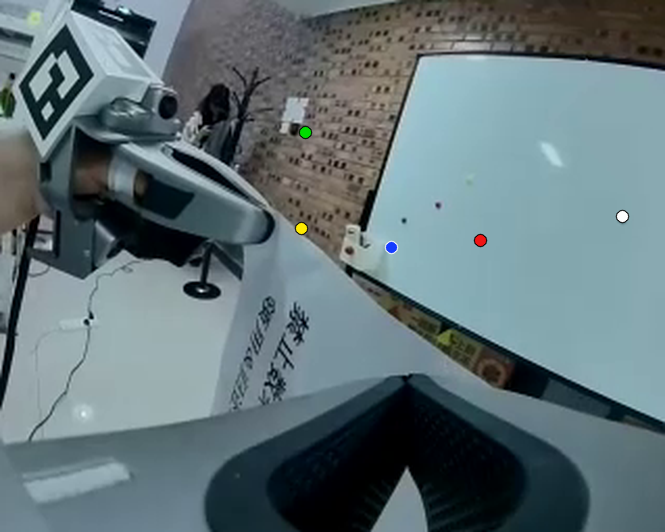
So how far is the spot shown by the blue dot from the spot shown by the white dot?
Estimated: 729 millimetres.
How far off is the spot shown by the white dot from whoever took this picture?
Maybe 538 millimetres.
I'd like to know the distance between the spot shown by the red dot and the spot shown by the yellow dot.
1661 millimetres or so.
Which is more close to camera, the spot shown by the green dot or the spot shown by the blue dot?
The spot shown by the blue dot sits closer.
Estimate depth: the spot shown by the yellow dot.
I'd estimate 2348 millimetres.
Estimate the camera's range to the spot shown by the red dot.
The spot shown by the red dot sits about 836 millimetres away.
